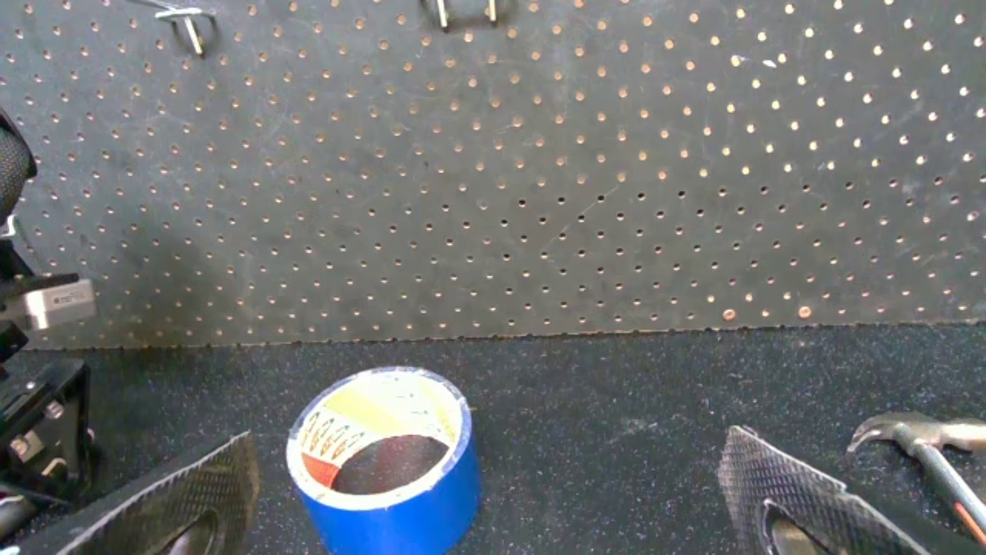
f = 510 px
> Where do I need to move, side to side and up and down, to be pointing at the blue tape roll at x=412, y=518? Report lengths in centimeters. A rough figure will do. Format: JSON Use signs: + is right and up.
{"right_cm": -4, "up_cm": -12}
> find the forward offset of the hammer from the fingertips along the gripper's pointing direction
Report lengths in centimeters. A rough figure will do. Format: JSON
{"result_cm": 12}
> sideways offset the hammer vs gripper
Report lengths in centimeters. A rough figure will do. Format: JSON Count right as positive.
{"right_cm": 21}
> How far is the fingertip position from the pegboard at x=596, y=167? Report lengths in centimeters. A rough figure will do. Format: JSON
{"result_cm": 25}
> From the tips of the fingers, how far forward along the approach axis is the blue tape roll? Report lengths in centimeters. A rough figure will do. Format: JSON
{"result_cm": 7}
